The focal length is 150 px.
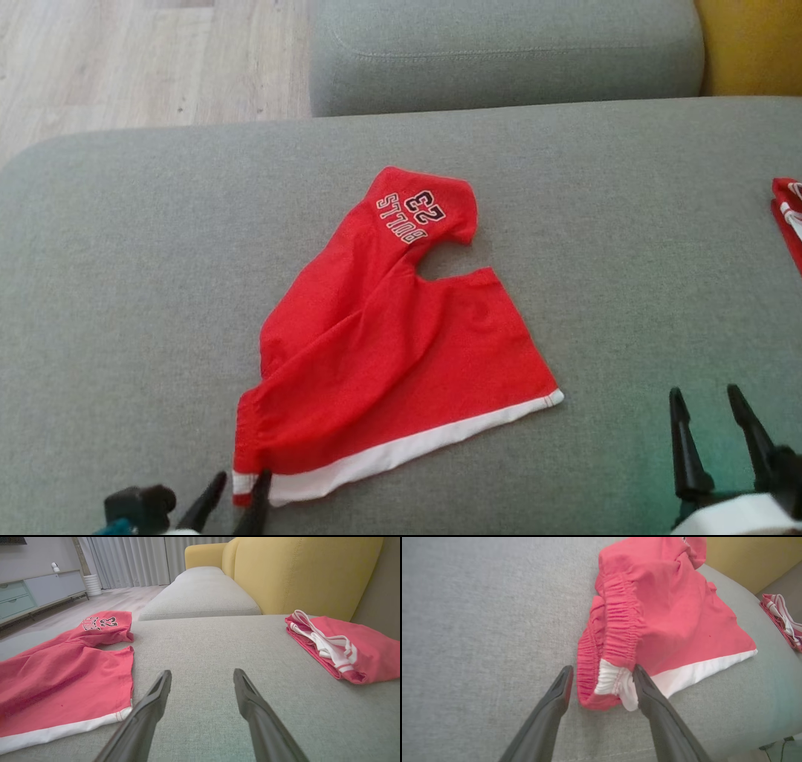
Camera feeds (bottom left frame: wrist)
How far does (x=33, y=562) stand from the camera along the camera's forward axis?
207.1 cm

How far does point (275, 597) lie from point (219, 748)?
2.036 ft

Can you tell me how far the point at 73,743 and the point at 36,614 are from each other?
3144 mm

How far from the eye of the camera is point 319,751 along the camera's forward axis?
0.149 metres

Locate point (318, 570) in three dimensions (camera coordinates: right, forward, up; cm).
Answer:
(38.6, 48.5, 29.9)

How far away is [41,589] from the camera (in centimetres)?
188.0

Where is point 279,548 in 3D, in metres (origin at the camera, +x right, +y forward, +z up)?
(0.289, 0.542, 0.411)

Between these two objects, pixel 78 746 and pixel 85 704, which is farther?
pixel 85 704

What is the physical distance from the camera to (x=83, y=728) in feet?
0.575

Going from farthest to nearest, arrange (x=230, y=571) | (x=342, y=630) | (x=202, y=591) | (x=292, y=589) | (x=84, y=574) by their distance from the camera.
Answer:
(x=84, y=574)
(x=230, y=571)
(x=202, y=591)
(x=292, y=589)
(x=342, y=630)

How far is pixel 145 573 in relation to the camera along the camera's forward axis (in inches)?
138.84

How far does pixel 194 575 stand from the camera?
4.691 feet

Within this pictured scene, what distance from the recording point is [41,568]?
7.222ft

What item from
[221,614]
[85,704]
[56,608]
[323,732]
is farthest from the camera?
[56,608]

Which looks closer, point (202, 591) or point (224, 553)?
point (202, 591)

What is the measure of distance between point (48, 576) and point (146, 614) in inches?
94.98

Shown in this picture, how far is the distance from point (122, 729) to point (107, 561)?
4.545 metres

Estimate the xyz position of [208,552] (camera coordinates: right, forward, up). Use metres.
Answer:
(0.145, 2.484, 1.784)

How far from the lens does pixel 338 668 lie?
8.34 inches

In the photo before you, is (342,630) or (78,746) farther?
(342,630)

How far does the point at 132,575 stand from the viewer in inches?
139.60

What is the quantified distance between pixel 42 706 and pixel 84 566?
3.878 meters

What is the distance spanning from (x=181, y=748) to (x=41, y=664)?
0.800 feet
